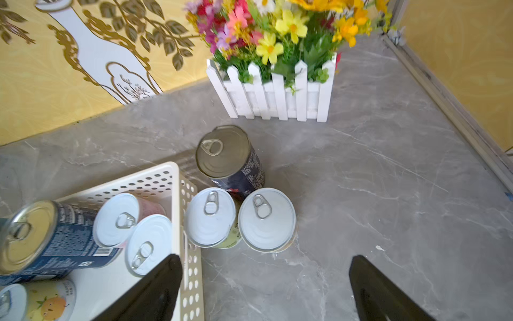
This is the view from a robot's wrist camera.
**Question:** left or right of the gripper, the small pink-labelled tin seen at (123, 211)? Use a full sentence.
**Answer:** In this image, the small pink-labelled tin seen at (123, 211) sits on the gripper's left.

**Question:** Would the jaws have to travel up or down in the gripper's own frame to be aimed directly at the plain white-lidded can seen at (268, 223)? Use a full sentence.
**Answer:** In the tool frame, pointing straight at the plain white-lidded can seen at (268, 223) requires the gripper to move down.

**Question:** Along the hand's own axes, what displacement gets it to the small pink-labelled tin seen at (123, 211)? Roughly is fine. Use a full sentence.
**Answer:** In the end effector's own frame, reaching the small pink-labelled tin seen at (123, 211) takes a move of 214 mm to the left, 99 mm down and 152 mm forward.

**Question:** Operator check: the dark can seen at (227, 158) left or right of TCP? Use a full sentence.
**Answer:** Aligning the TCP with the dark can seen at (227, 158) requires a shift to the left.

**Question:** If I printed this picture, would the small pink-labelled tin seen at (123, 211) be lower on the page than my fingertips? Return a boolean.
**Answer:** False.

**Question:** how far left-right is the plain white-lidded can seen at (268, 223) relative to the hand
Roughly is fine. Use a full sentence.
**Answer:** Measured left/right from the fingertips, the plain white-lidded can seen at (268, 223) sits 6 mm to the right.

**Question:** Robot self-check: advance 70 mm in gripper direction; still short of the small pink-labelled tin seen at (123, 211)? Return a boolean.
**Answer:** True

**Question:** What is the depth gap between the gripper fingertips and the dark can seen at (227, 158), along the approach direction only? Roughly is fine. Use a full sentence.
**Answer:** In the pointing direction, the distance still to close between the jaws and the dark can seen at (227, 158) is 139 mm.

